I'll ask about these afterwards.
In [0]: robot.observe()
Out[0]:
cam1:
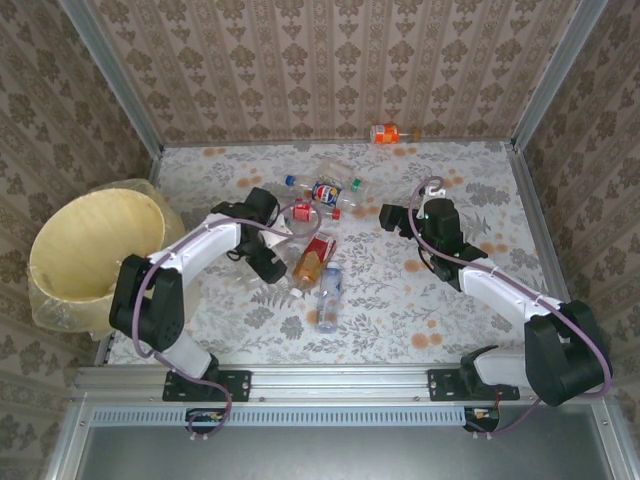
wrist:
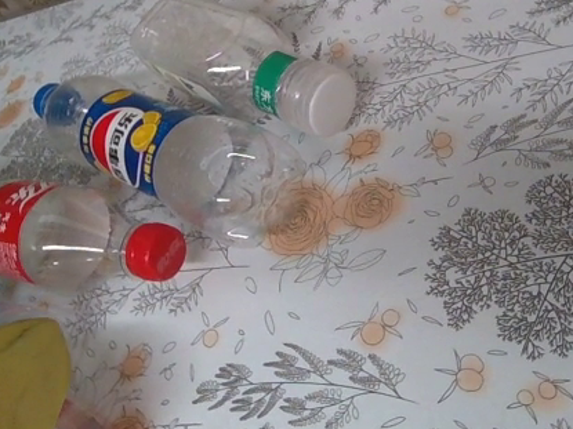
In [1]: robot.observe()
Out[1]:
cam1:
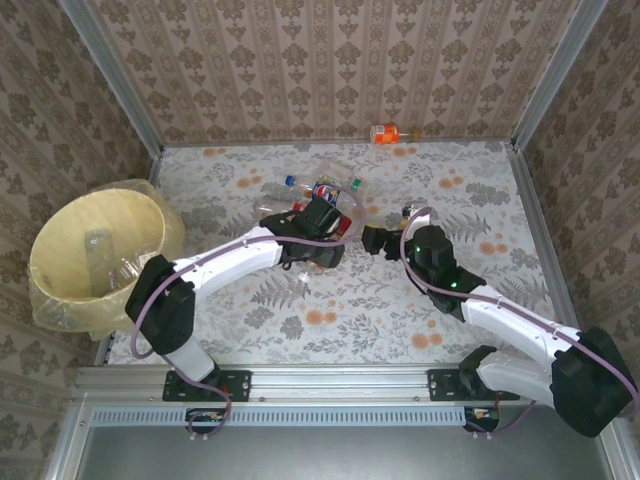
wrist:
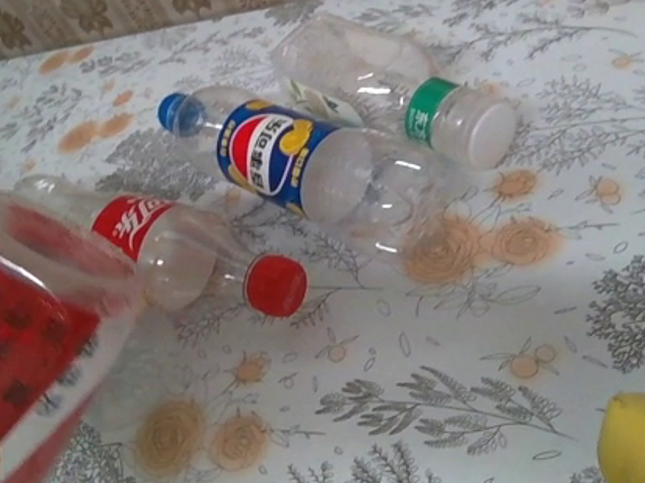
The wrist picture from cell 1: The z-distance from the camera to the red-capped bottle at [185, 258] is 33cm.
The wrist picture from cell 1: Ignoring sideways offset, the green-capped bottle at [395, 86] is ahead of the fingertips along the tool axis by 27cm.
